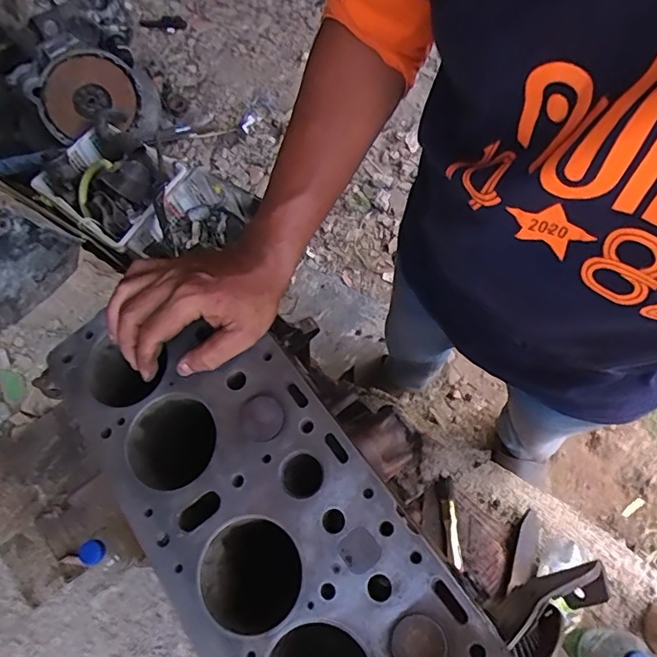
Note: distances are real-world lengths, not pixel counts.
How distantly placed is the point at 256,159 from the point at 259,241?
1725mm

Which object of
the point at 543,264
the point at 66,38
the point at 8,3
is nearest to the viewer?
the point at 543,264

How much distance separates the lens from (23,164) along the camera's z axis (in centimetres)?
162.6

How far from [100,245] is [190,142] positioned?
77.8cm

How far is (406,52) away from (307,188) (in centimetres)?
13.2

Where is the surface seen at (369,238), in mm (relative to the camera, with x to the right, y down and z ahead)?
(141, -313, 1775)

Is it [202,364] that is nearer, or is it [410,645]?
[410,645]

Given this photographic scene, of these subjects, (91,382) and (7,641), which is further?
(7,641)

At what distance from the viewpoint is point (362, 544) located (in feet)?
1.229

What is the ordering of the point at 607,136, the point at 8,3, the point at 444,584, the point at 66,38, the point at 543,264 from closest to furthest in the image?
the point at 607,136
the point at 543,264
the point at 444,584
the point at 8,3
the point at 66,38

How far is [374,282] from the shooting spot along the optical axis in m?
1.687

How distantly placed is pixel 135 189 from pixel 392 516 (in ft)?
5.340

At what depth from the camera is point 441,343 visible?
912mm

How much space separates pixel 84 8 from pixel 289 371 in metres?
1.881

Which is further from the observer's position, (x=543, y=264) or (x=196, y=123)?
(x=196, y=123)

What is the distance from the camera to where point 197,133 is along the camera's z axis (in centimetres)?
210.7

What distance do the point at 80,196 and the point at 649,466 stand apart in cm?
184.6

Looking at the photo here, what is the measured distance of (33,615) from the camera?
854 millimetres

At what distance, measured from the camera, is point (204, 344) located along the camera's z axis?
1.360 feet

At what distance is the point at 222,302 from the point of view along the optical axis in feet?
1.312

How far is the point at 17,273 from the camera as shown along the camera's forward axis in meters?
0.989

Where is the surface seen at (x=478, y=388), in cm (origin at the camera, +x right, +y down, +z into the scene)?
(42.1, 17.0, 143.3)

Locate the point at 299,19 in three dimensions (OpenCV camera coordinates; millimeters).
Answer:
(-134, -1416, 2336)
